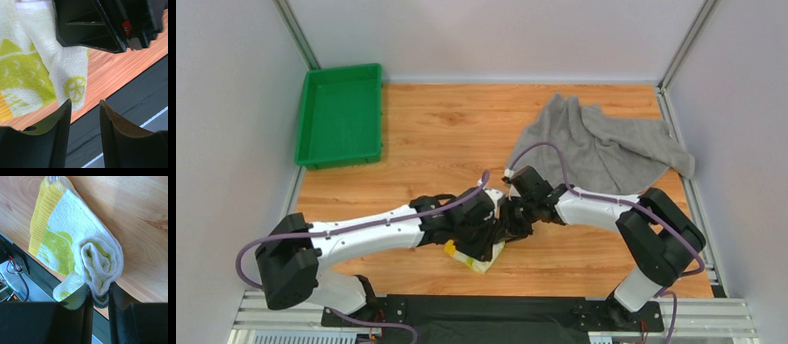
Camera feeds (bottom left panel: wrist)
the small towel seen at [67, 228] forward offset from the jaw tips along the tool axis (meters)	0.034
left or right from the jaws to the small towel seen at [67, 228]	left
